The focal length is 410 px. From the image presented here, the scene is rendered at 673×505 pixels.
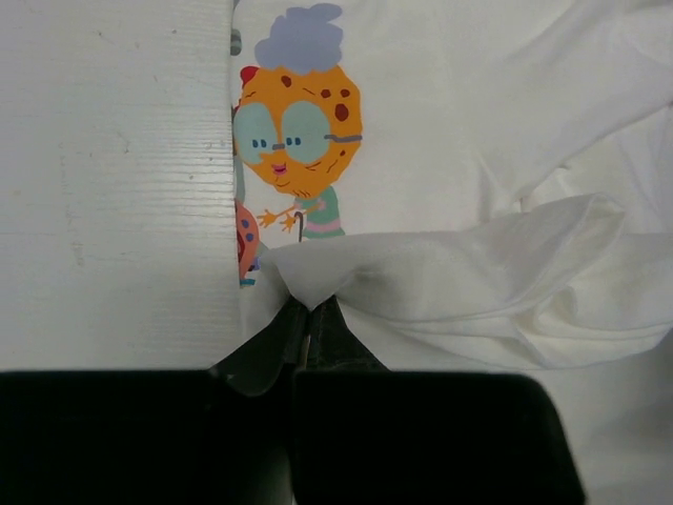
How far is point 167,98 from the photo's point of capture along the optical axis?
0.215 m

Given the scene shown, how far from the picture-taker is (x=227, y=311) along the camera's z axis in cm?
22.4

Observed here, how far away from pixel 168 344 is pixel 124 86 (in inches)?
5.40

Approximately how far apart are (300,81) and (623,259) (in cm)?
16.8

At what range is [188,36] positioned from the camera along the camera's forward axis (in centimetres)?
21.5

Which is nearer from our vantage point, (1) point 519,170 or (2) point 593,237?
(2) point 593,237

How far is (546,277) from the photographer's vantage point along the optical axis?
0.156 m

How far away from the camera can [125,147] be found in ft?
0.702

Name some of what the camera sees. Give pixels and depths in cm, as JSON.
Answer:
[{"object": "hem", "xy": [305, 276], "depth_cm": 13.5}]

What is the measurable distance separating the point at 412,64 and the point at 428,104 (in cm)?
2.4

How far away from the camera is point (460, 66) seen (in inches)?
9.21

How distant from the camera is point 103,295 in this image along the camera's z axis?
21.5 cm

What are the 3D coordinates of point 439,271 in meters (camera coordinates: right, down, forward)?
(0.038, 0.005, 0.144)

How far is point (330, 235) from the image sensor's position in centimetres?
22.7

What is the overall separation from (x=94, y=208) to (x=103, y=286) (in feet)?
0.134

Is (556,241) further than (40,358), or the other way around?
(40,358)

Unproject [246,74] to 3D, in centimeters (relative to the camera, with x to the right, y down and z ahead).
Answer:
(-4.2, -9.4, 21.2)

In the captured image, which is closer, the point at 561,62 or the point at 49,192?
the point at 49,192
